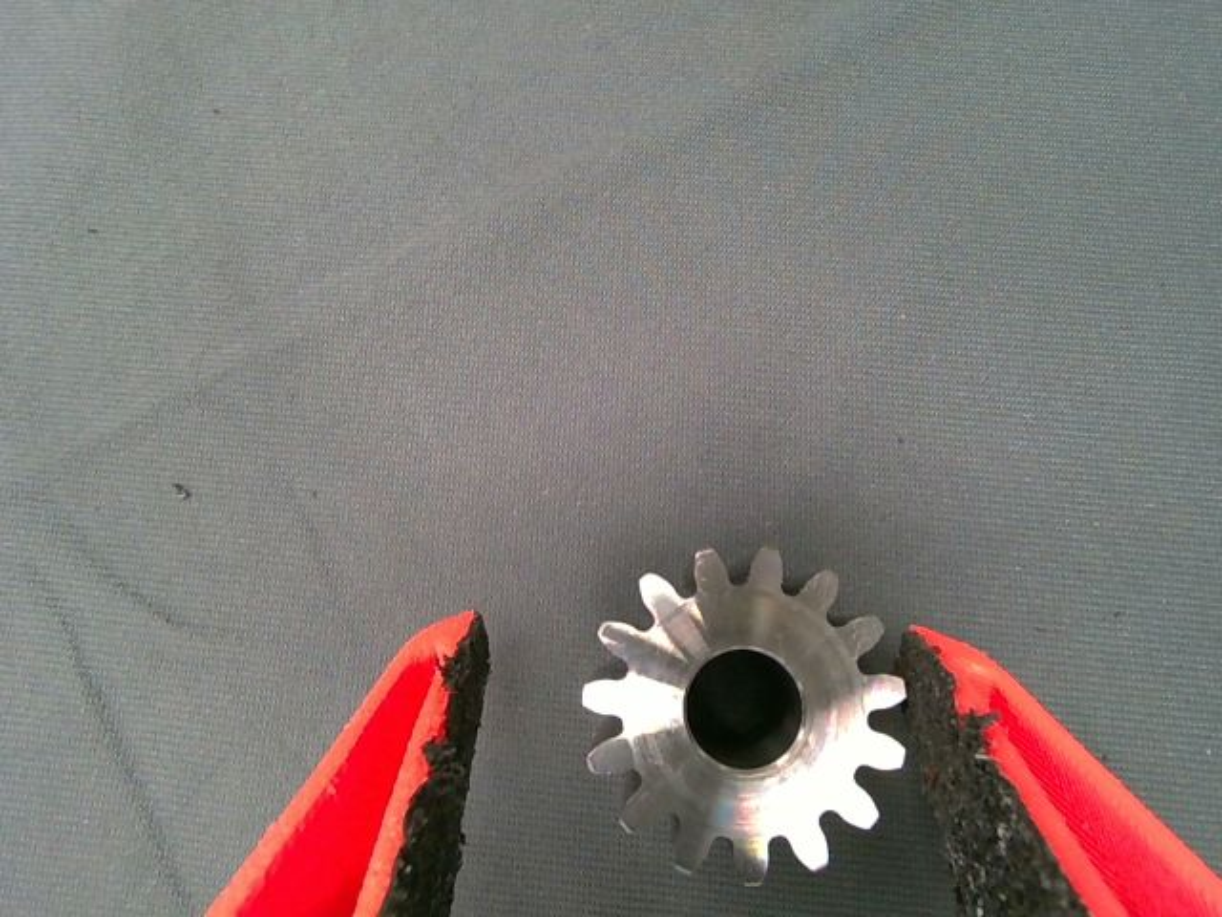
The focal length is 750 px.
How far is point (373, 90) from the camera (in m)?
0.137
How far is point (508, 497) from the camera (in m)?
0.124
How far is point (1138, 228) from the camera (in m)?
0.129
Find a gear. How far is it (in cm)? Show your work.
Location: (732, 768)
Edges: (743, 585), (743, 881)
Span in pixels = 881 - 585 = 296 px
True span ≈ 4.0 cm
Depth = focal length * true span / span in pixels = 750 * 4.0 / 296 = 10.1 cm
